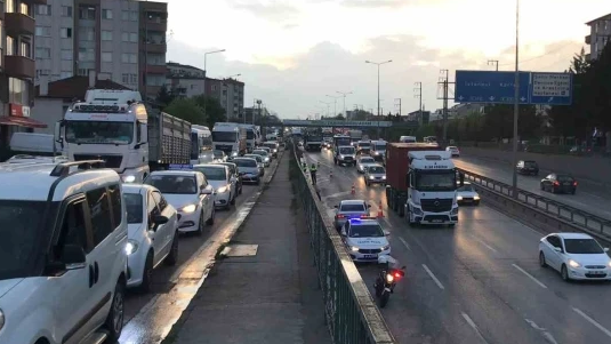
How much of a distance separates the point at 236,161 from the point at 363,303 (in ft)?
134

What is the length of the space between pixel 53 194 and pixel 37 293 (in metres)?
1.02

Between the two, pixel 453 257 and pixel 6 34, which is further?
pixel 6 34

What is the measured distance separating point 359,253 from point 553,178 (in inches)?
1298

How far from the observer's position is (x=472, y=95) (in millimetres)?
46154

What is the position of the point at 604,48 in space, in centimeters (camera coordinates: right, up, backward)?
(2664, 1099, -6681)

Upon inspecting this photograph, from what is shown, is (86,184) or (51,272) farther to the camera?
(86,184)

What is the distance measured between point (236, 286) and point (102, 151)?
1410cm

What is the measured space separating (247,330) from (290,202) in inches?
948

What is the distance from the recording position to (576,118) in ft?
232

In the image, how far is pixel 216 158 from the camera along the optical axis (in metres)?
55.9

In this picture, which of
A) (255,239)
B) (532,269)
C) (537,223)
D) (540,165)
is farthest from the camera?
(540,165)

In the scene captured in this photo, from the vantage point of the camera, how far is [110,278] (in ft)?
26.0

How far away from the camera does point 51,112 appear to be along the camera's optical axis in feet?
224

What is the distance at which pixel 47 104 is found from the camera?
222 feet

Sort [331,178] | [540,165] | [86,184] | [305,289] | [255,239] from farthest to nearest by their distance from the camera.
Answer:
1. [540,165]
2. [331,178]
3. [255,239]
4. [305,289]
5. [86,184]

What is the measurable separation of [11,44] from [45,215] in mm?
48169

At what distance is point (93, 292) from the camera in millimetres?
7183

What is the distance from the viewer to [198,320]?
8.81 m

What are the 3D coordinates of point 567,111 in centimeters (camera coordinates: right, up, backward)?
(2513, 583, -7217)

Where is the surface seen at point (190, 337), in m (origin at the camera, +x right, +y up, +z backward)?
(-1.20, -1.72, -7.95)

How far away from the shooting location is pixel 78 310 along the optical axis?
6.66 m

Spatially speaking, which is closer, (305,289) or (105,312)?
(105,312)
